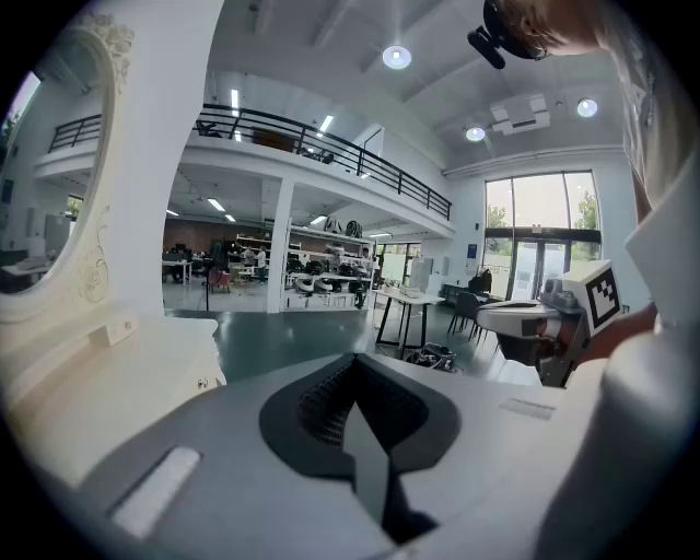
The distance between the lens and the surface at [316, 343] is 195.7 centimeters.
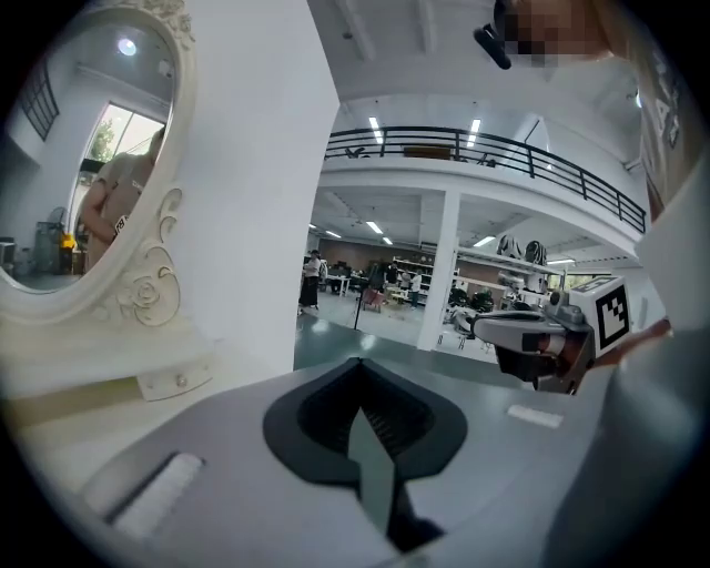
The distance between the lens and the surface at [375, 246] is 460.8 centimeters.
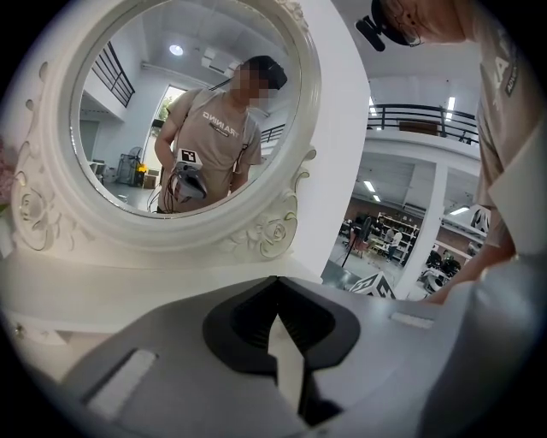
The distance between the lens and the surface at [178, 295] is 15.4 centimeters.
